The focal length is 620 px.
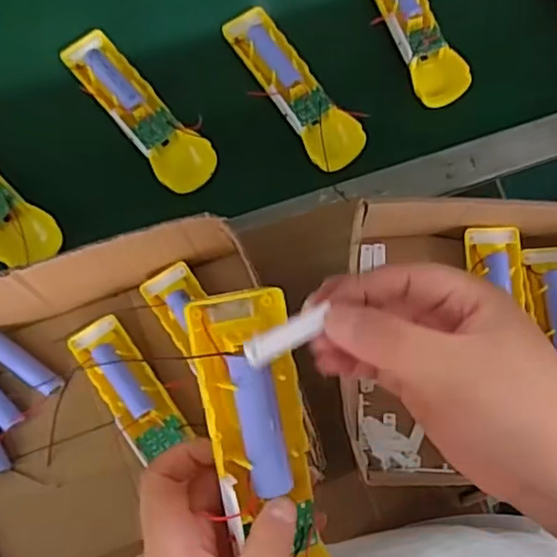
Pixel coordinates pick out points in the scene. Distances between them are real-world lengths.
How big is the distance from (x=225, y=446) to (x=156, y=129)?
1.235 ft

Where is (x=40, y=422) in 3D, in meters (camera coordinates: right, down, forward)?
(-0.185, 0.120, 0.519)

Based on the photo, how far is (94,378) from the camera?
0.507 metres

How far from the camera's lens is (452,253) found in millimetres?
491

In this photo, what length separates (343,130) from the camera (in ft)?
1.899

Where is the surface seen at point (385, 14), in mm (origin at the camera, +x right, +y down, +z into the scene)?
(106, -236, 614)

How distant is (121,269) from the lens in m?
0.524

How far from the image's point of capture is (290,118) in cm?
58.2

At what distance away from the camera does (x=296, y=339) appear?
234 millimetres

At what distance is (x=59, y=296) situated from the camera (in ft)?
1.734

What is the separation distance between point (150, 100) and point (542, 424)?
475 millimetres

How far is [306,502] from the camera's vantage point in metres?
0.278

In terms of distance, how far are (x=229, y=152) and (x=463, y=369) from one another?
2.523ft

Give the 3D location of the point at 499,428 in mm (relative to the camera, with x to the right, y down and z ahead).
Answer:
(82, 55, 212)

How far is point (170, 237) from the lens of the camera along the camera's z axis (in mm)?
511
